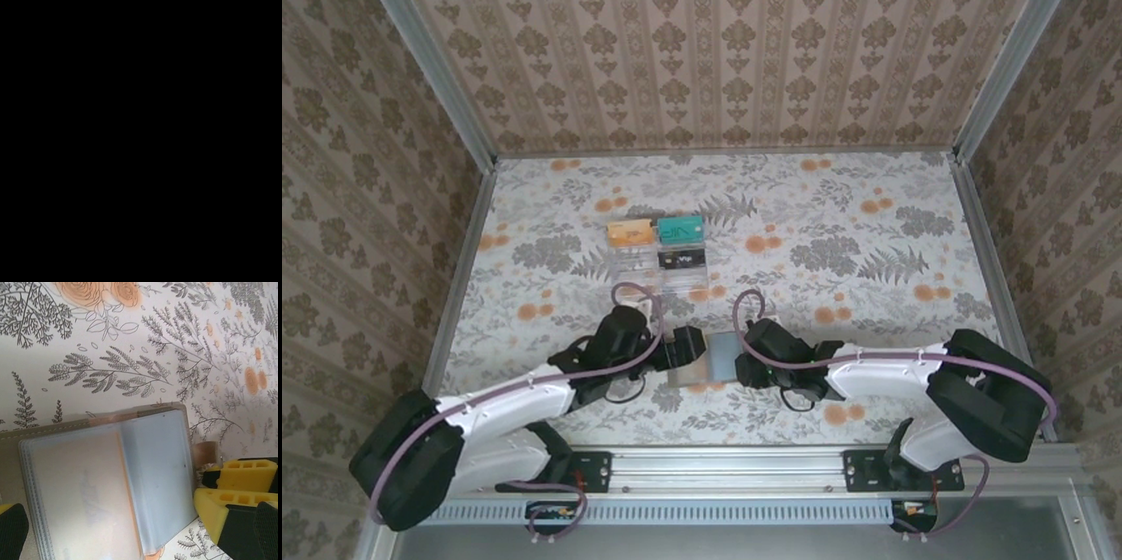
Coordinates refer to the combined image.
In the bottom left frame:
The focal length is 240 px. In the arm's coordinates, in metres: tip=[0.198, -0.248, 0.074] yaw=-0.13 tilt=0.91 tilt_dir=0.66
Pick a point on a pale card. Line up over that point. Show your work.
Pale card: at (82, 488)
Going straight down, the gripper lands at: (76, 499)
Error right in the image ≈ 0.003 m
Error up in the image ≈ 0.005 m
Image right, in the arm's axes = (cos(yaw), sin(yaw)) = (cos(-0.13), sin(-0.13)) = (0.992, -0.130)
Image up, in the arm's axes = (-sin(yaw), cos(yaw)) = (0.130, 0.992)
Move = error right × image right + error up × image up = 0.003 × (0.992, -0.130) + 0.005 × (0.130, 0.992) = (0.004, 0.005) m
New position = tip + move = (0.198, -0.248) + (0.004, 0.005) = (0.202, -0.243) m
Distance to move = √(0.004² + 0.005²) = 0.006 m
Lined up before the move (within 0.02 m)? 0.006 < 0.02, so yes
